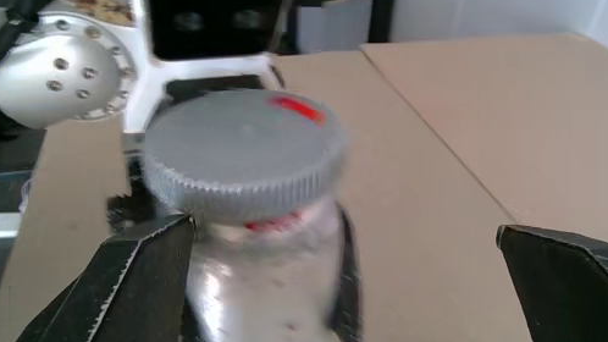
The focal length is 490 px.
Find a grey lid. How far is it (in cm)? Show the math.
Position in the image: (232, 156)
Edges: (143, 156), (344, 156)
Size in pixels = 344 - 143 = 201 px
Real size ~ 4.7 cm
Depth = focal length * real size / size in pixels = 490 * 4.7 / 201 = 11.5 cm
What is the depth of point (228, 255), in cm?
11.2
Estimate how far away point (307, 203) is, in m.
0.107
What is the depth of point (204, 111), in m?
0.134
